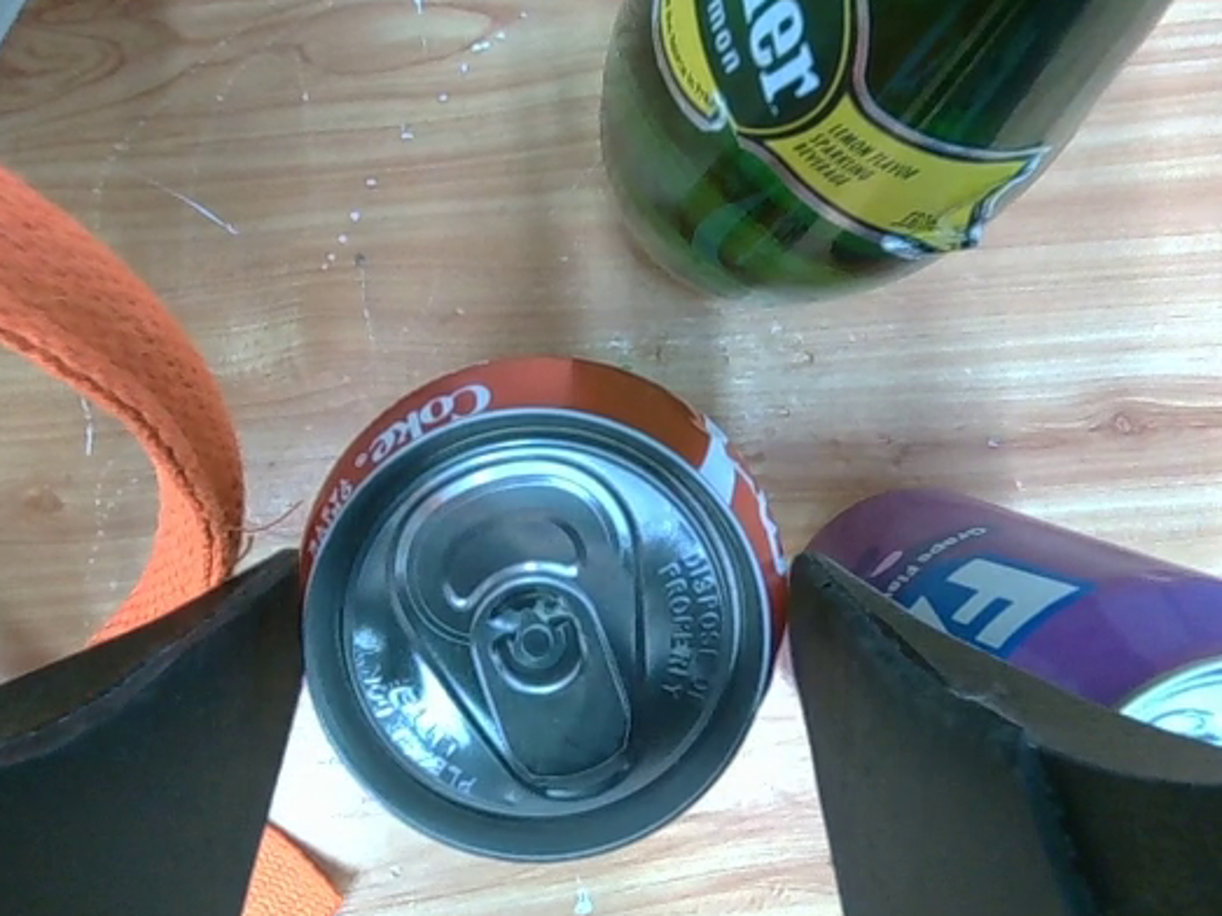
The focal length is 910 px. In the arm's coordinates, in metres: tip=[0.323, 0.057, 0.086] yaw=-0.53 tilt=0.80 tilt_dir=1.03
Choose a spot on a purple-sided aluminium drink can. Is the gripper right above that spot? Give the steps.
Purple-sided aluminium drink can: pixel (1195, 653)
Where the gripper would land: (549, 578)
Error right in the image ~ 0.080 m
Error up in the image ~ -0.002 m
Image right, in the arm's axes = (cos(yaw), sin(yaw)) = (cos(-0.53), sin(-0.53)) = (0.863, -0.506)
Image up, in the arm's axes = (-sin(yaw), cos(yaw)) = (0.506, 0.863)
Move = error right * image right + error up * image up = 0.080 * (0.863, -0.506) + (-0.002) * (0.506, 0.863) = (0.068, -0.042) m
New position = tip + move = (0.323, 0.057) + (0.068, -0.042) = (0.391, 0.015) m
Length of the move = sqrt(0.068**2 + (-0.042)**2) = 0.080 m
Lined up (within 0.02 m)? 0.080 >= 0.02, so no
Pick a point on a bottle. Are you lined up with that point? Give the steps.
Bottle: pixel (842, 80)
Where the gripper would land: (549, 578)
Error right in the image ~ 0.030 m
Error up in the image ~ 0.060 m
Image right, in the arm's axes = (cos(yaw), sin(yaw)) = (cos(-0.53), sin(-0.53)) = (0.863, -0.506)
Image up, in the arm's axes = (-sin(yaw), cos(yaw)) = (0.506, 0.863)
Move = error right * image right + error up * image up = 0.030 * (0.863, -0.506) + 0.060 * (0.506, 0.863) = (0.056, 0.037) m
New position = tip + move = (0.323, 0.057) + (0.056, 0.037) = (0.379, 0.094) m
Length of the move = sqrt(0.056**2 + 0.037**2) = 0.067 m
Lined up (within 0.02 m)? 0.067 >= 0.02, so no
